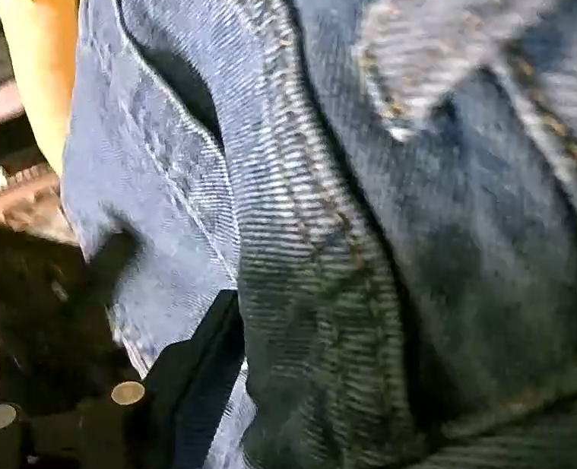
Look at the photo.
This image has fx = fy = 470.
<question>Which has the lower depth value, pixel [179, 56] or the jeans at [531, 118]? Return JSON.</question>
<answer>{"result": "jeans at [531, 118]"}</answer>
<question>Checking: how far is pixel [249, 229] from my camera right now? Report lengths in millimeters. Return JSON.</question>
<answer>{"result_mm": 96}</answer>
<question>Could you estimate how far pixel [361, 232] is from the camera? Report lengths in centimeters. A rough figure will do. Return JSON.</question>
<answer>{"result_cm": 7}</answer>
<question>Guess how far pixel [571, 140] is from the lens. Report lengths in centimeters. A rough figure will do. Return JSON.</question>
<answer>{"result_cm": 5}</answer>
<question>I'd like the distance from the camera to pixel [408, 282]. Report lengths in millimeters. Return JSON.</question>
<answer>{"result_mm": 72}</answer>
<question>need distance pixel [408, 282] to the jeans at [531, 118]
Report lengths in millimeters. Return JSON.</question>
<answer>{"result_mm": 32}</answer>
